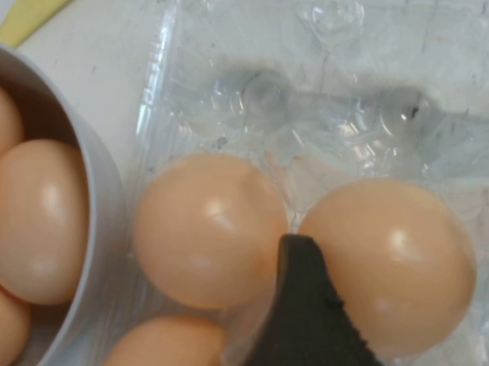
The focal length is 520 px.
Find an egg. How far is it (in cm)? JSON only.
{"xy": [399, 256], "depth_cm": 12.1}
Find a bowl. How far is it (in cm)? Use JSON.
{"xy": [49, 116], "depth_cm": 18.5}
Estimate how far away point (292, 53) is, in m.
0.176
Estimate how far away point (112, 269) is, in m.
0.179
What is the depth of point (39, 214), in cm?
15.0
